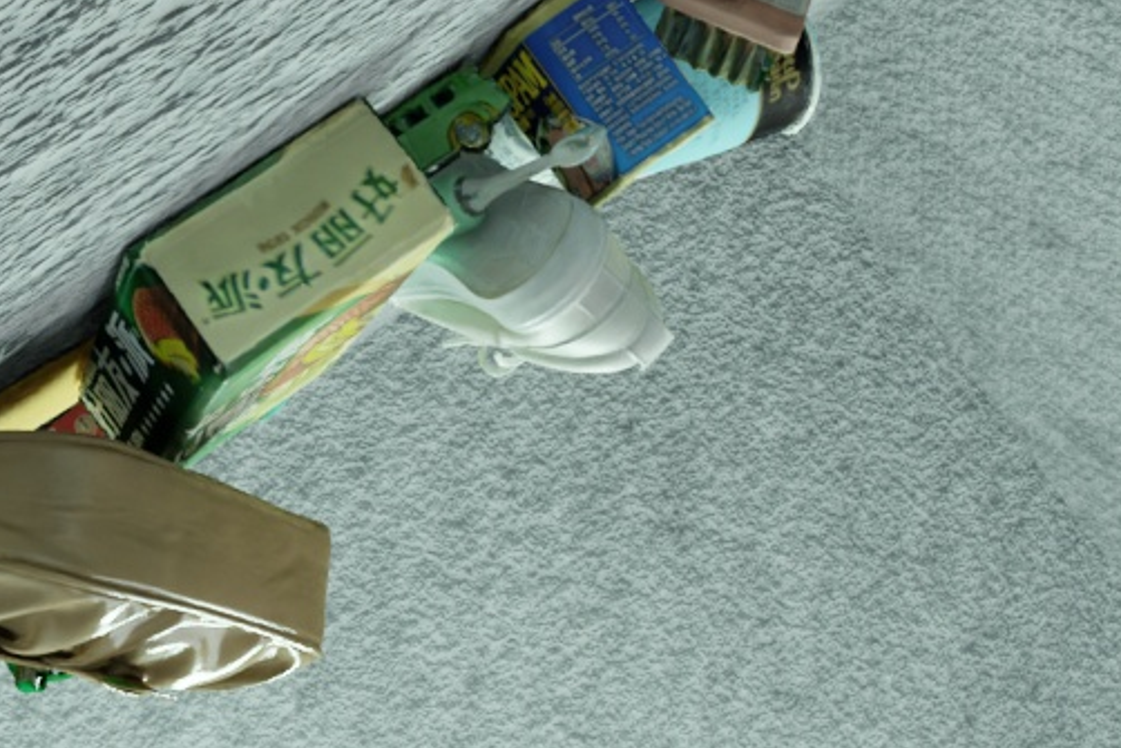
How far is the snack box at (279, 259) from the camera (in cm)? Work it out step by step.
Edges: (59, 429), (428, 183)
True size ≈ 18.6 cm
Apparent size = √((428 - 59)² + (429 - 183)²) = 443 px
Focal length ≈ 2050 px
Depth = focal length · true size / apparent size = 2050 · 18.6 / 443 = 86.1 cm
